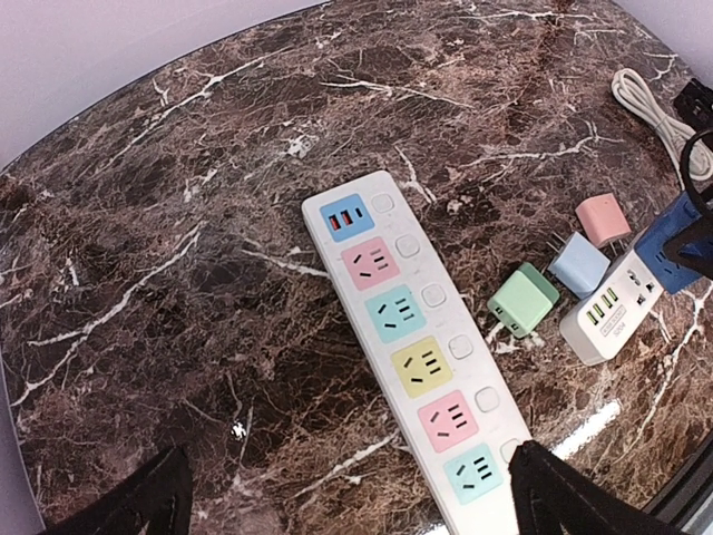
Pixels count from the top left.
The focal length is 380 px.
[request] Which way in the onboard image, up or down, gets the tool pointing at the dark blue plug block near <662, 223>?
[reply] up
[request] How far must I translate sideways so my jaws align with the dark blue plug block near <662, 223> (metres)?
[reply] 0.249 m to the right
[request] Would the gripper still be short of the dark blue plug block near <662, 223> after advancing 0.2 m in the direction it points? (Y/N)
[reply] N
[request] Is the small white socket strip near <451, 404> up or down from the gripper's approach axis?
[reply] down
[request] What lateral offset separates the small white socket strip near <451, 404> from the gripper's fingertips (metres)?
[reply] 0.067 m to the right
